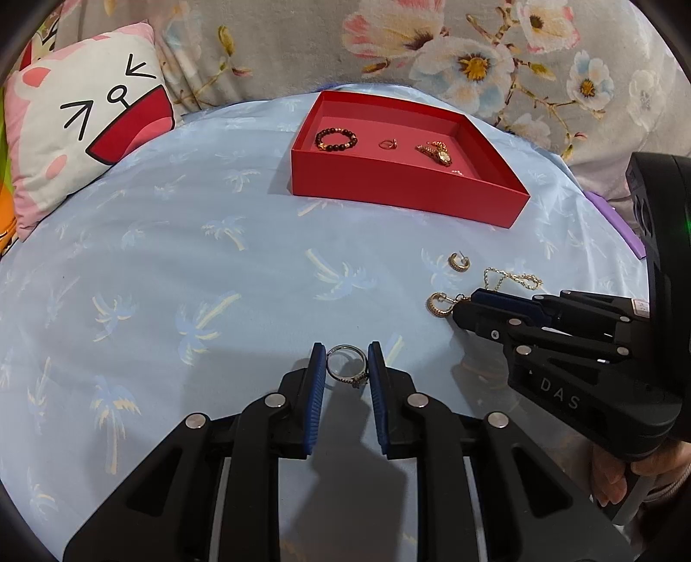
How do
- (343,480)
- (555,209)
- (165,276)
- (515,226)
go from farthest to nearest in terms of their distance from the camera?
1. (555,209)
2. (515,226)
3. (165,276)
4. (343,480)

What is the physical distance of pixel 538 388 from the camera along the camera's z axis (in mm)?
79

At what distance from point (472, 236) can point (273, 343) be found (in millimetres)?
200

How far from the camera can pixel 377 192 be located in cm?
23.3

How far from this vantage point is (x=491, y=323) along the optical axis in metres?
0.131

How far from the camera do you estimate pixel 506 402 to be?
0.125 meters

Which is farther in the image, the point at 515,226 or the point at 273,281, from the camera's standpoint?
the point at 515,226

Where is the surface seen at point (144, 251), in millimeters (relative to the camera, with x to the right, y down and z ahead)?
(-164, -23, 170)

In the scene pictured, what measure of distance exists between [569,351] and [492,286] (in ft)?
0.363

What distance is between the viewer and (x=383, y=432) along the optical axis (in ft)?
0.220

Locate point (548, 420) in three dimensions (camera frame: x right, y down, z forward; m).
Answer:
(0.129, 0.090, 0.115)

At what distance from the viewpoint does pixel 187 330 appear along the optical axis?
0.439 feet

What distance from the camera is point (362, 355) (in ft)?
0.427

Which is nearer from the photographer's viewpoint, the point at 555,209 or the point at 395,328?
the point at 395,328

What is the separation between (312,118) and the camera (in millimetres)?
282

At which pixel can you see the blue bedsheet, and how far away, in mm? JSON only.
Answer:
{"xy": [217, 268], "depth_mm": 168}

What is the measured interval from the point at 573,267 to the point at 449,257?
18.7 centimetres

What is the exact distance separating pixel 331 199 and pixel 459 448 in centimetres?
22.8

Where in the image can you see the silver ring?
(347, 367)
